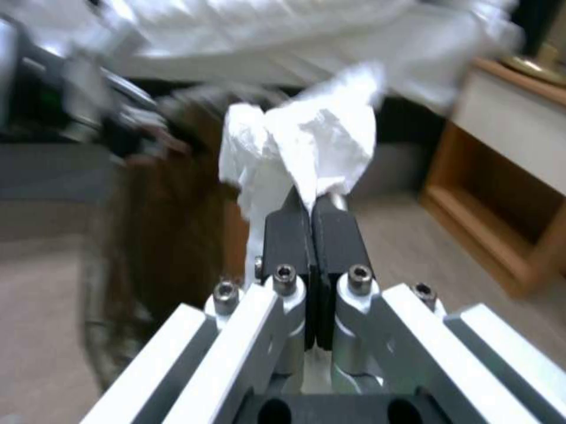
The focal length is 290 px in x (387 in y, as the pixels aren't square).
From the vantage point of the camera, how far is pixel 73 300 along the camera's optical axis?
62.3cm

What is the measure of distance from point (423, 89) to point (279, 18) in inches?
19.43

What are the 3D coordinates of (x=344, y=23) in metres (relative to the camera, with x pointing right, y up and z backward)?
(0.138, 0.331, -0.666)

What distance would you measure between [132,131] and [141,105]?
0.023 meters

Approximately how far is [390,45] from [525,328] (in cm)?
67.8

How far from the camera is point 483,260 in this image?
93.2cm

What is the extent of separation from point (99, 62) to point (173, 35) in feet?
1.266

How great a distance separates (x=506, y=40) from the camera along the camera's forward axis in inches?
34.72

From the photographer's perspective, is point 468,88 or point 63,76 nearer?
point 63,76

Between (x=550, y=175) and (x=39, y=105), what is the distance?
1.071 metres

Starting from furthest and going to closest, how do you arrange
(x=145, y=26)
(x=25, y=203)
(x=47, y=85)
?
(x=25, y=203)
(x=145, y=26)
(x=47, y=85)

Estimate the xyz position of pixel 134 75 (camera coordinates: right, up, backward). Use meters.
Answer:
(-0.308, 0.211, -0.583)

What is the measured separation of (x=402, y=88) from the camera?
0.830 metres

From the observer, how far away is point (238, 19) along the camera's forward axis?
1.905 feet

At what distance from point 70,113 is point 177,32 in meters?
0.399

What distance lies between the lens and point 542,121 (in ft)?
2.581

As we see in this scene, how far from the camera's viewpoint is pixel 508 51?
2.926 ft

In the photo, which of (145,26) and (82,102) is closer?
(82,102)

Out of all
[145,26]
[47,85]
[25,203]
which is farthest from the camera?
[25,203]

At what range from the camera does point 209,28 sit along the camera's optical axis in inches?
22.65

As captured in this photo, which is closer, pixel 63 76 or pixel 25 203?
pixel 63 76

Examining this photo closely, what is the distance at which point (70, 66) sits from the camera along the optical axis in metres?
0.219

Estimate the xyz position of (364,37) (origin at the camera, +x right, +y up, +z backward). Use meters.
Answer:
(0.199, 0.328, -0.713)
